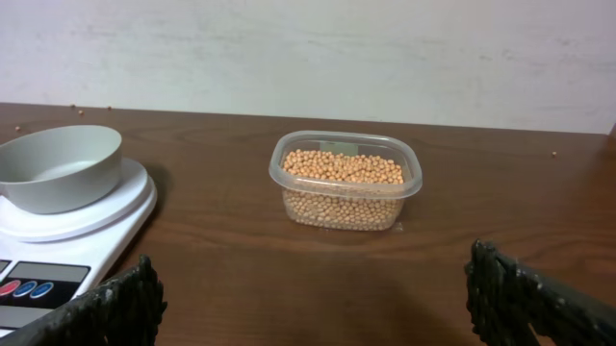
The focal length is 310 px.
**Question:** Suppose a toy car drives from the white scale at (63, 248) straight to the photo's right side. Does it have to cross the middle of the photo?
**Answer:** Yes

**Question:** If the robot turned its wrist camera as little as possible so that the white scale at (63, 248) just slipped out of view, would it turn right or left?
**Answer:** Right

